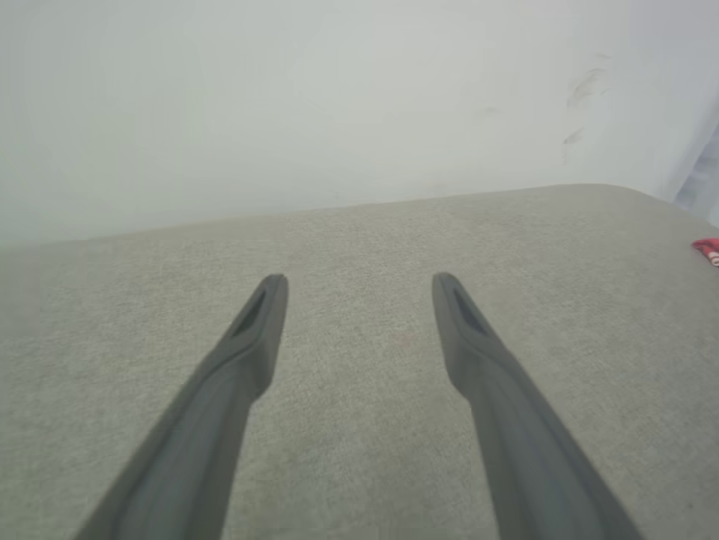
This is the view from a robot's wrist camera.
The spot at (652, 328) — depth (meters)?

That's 0.266m.

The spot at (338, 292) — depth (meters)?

That's 0.279m.

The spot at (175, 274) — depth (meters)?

That's 0.291m.

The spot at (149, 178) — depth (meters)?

That's 0.473m.

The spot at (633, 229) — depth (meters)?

That's 0.405m.

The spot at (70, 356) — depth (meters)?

That's 0.218m.

